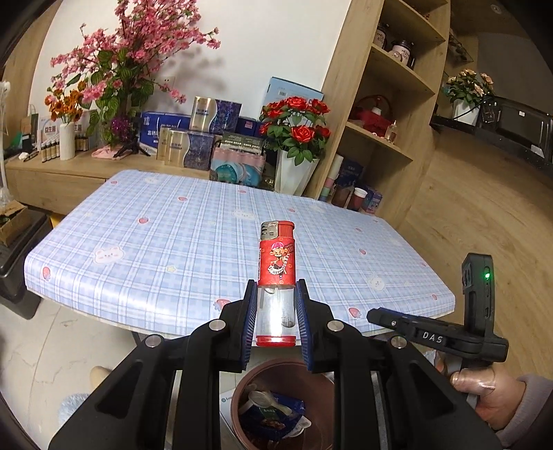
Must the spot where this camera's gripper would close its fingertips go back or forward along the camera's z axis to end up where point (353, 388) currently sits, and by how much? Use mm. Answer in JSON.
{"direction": "back", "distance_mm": 84}

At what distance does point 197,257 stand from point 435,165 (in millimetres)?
1103

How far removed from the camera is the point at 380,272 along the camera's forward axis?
0.549m

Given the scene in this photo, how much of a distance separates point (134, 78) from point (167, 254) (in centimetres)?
93.0

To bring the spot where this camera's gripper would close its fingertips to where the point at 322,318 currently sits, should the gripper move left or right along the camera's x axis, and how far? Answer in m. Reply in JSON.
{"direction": "right", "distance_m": 0.020}

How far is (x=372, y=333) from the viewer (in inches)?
14.53

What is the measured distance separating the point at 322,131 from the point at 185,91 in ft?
2.419

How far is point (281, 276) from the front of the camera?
12.8cm

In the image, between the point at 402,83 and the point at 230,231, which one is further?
the point at 402,83

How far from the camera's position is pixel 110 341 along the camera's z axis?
53.2cm

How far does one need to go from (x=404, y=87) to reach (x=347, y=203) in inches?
29.49

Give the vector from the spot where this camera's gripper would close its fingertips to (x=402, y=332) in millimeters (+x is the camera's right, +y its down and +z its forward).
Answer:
(138, 76, 51)

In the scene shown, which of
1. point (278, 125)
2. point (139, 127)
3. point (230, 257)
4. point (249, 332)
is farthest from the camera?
point (139, 127)

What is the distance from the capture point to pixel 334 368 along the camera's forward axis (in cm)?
6.4

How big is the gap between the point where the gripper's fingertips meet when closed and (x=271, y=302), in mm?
13

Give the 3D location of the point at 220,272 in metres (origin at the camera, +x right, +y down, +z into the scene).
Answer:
(-0.103, 0.080, 0.387)

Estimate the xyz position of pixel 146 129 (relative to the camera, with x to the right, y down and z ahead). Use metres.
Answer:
(-0.645, -0.507, 0.841)

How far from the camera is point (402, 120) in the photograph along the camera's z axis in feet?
2.881

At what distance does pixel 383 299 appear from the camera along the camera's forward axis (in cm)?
44.9

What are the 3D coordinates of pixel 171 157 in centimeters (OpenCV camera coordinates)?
(-47.4, -33.2, 85.1)

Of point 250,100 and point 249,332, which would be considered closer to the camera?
point 249,332

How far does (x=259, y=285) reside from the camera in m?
0.130

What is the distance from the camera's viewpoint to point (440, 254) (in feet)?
2.421

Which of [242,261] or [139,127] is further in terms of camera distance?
[139,127]

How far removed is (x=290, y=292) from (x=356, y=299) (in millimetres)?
365

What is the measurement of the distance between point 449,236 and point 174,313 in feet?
3.352

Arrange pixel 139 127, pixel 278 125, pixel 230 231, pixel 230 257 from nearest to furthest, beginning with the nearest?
pixel 230 257
pixel 230 231
pixel 278 125
pixel 139 127
